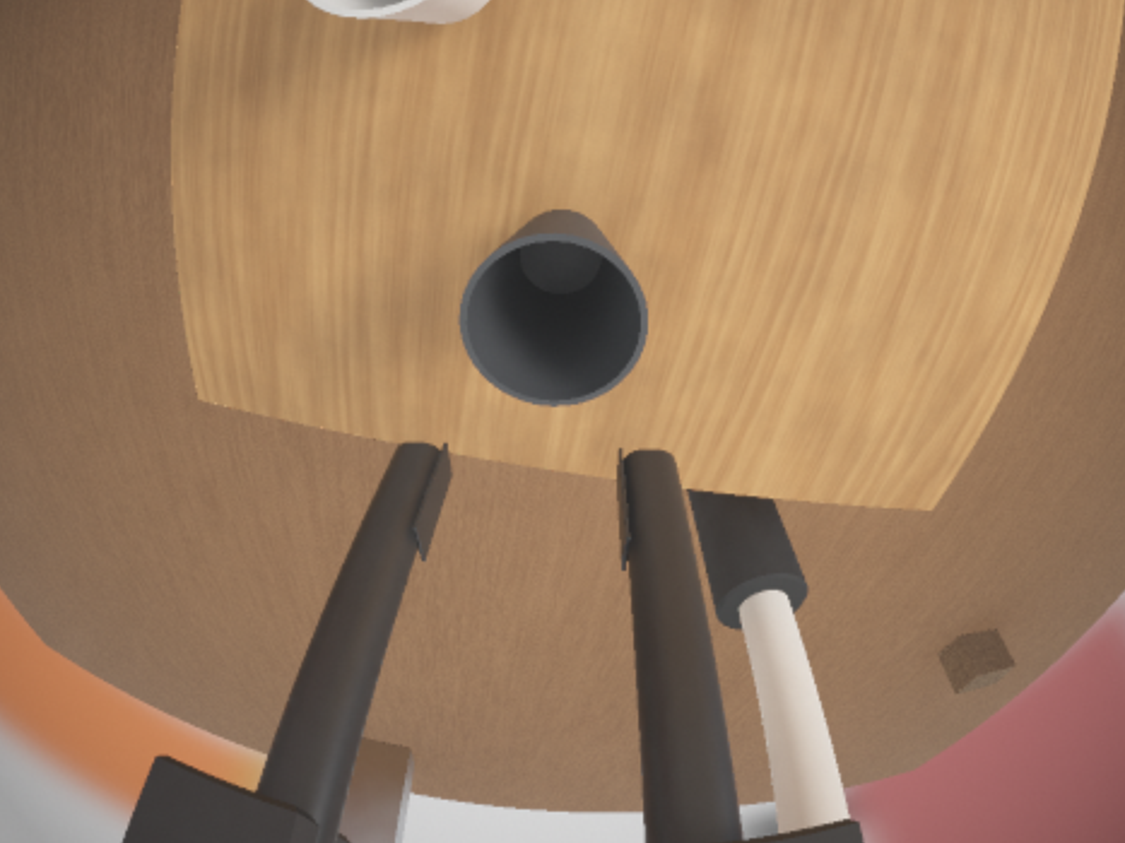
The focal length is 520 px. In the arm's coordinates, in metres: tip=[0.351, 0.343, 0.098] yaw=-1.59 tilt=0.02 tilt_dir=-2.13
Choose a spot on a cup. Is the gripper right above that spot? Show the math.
Cup: pixel (555, 314)
Going straight down, the gripper lands at: (560, 233)
Error right in the image ≈ -0.001 m
Error up in the image ≈ -0.039 m
Image right, in the arm's axes = (cos(yaw), sin(yaw)) = (cos(-1.59), sin(-1.59)) = (-0.019, -1.000)
Image up, in the arm's axes = (-sin(yaw), cos(yaw)) = (1.000, -0.019)
Move = error right × image right + error up × image up = -0.001 × (-0.019, -1.000) + (-0.039) × (1.000, -0.019) = (-0.039, 0.002) m
New position = tip + move = (0.351, 0.343) + (-0.039, 0.002) = (0.312, 0.345) m
Distance to move = √((-0.039)² + 0.002²) = 0.039 m
Lined up (within 0.02 m)? 0.039 ≥ 0.02, so no
